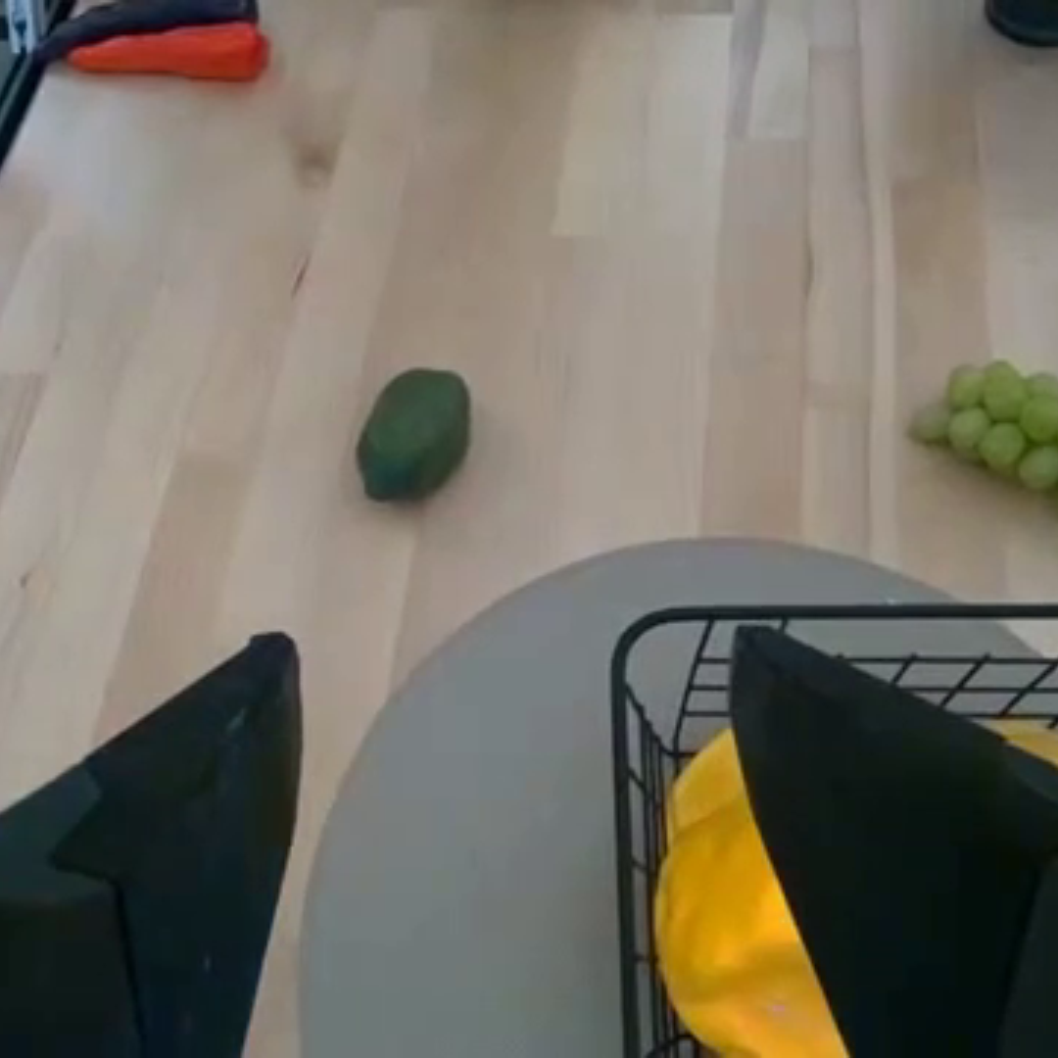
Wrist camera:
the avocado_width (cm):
5.4
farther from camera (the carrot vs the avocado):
carrot
